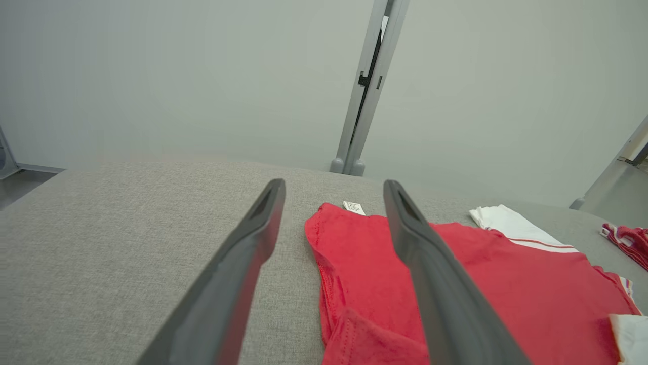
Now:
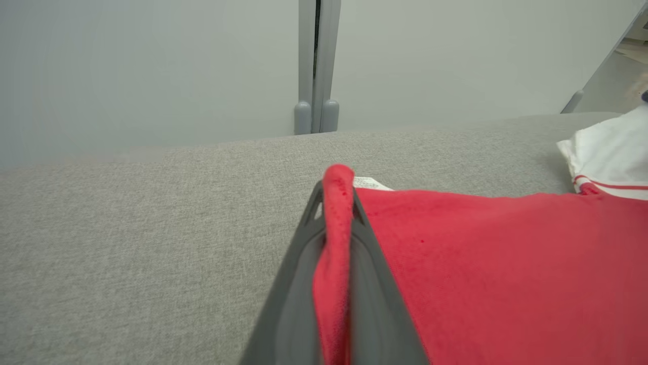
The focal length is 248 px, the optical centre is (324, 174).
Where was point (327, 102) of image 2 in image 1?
[356, 162]
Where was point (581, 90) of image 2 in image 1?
[582, 198]
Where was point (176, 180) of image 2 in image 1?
[269, 175]
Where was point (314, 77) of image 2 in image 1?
[350, 143]
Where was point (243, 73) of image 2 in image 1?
[303, 131]
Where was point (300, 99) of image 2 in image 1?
[337, 156]
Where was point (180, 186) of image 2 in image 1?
[271, 177]
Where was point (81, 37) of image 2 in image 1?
[214, 89]
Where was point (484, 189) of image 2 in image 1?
[432, 217]
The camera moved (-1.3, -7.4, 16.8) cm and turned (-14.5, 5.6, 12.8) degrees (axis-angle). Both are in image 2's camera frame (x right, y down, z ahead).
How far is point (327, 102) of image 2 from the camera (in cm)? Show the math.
Match in image 1: (356, 162)
Lens distortion: small
Corrected for the turn = (356, 162) rotated by (14.5, -5.6, -12.8) degrees = (322, 93)
Parallax in y = 93 - 102 = -9 px, too small to triangulate
Depth: about 58.3 cm
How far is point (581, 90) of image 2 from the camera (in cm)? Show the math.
Match in image 1: (582, 198)
Lens distortion: too large to triangulate
Depth: about 82.3 cm
